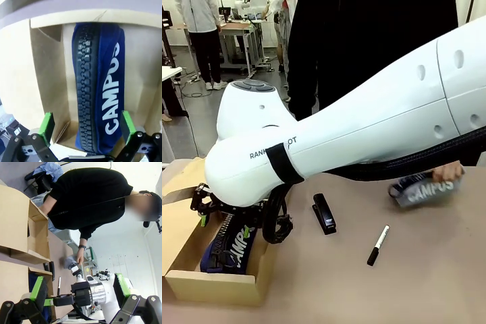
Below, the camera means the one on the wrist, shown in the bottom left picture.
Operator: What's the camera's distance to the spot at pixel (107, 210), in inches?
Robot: ~30 inches
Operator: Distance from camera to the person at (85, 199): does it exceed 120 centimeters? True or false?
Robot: false
